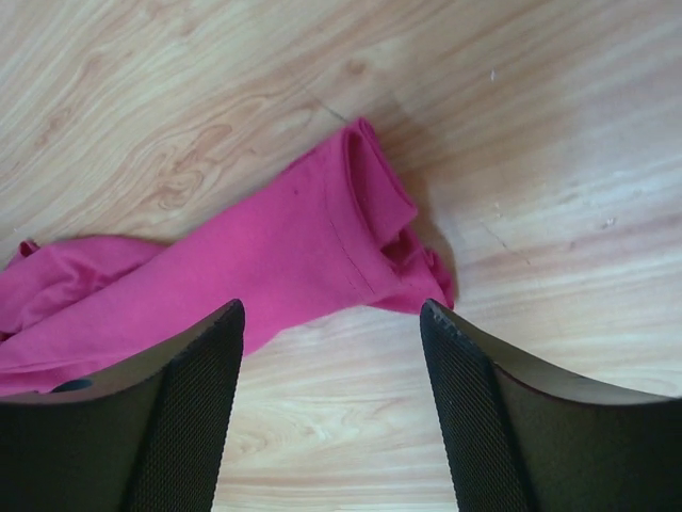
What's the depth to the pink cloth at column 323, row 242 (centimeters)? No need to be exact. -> 19
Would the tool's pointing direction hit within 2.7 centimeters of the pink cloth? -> Yes
